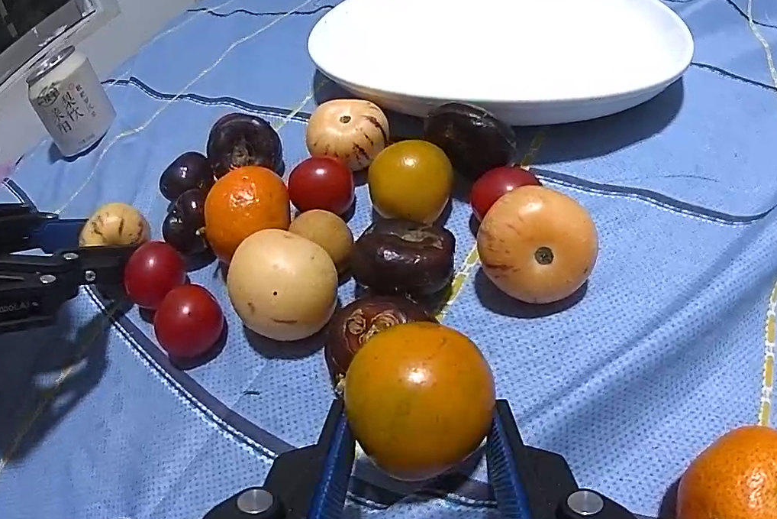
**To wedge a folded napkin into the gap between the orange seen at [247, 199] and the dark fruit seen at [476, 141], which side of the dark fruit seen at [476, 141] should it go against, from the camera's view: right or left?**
Left

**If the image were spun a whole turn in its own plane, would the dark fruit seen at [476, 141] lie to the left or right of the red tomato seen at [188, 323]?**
Right

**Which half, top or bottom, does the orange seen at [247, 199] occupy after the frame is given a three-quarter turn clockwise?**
Bottom

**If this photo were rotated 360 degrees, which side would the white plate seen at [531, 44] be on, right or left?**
Right

